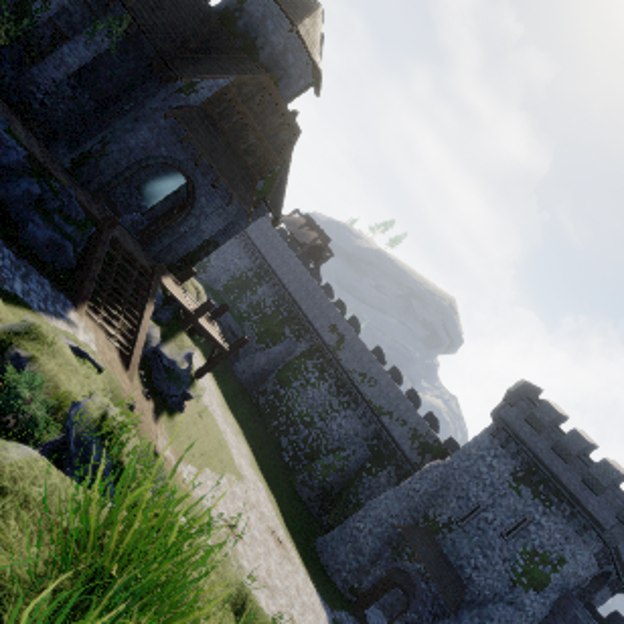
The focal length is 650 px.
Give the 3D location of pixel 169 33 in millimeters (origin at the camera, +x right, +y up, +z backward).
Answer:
(-5925, 11923, -29017)

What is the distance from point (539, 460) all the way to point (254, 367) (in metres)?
26.6

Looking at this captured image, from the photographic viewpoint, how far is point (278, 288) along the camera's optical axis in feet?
204

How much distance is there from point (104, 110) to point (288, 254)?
116 ft

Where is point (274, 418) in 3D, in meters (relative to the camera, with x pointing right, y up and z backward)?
(-2.76, -8.72, -53.29)

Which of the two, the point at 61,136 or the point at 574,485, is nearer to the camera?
the point at 61,136

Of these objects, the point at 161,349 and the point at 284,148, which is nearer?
the point at 161,349

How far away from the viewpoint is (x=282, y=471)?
45941 millimetres

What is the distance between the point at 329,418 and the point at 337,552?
13285 mm

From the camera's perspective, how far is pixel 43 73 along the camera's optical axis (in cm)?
2790

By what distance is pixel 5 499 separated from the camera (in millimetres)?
3282

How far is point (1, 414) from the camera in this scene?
13967mm

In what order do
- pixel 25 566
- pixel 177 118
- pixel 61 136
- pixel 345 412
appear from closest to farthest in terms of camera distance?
pixel 25 566 → pixel 177 118 → pixel 61 136 → pixel 345 412

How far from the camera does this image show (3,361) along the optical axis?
51.2 ft

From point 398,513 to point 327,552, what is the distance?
486cm

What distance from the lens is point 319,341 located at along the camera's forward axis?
55.5 meters

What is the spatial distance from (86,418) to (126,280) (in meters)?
15.4

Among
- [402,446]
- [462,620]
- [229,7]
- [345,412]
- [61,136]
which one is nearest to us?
[61,136]

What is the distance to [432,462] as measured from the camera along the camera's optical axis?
132 feet

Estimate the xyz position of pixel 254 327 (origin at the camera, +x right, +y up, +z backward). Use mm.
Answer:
(-4992, -1480, -61081)

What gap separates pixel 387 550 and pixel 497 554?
6725 millimetres

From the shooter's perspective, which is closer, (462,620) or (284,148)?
(284,148)

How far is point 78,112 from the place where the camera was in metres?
29.2
